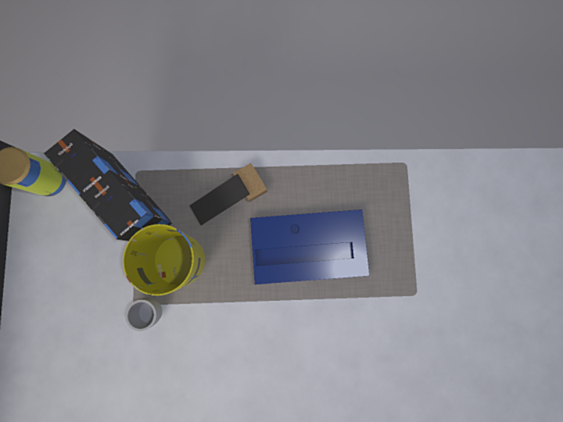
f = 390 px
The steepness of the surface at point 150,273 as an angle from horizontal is 87 degrees.
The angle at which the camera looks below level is 82 degrees.
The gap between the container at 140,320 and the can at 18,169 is 27.1 centimeters.
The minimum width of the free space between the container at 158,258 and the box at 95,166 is 0.9 centimeters.
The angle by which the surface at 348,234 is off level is 0 degrees.
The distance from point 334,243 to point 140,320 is 39.4 centimeters.
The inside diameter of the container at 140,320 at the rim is 4.7 centimeters.
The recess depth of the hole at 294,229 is 0.8 centimeters.
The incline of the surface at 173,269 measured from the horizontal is 0 degrees.
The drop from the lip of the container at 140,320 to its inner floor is 4.7 centimeters.
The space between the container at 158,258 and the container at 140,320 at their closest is 3.2 centimeters.
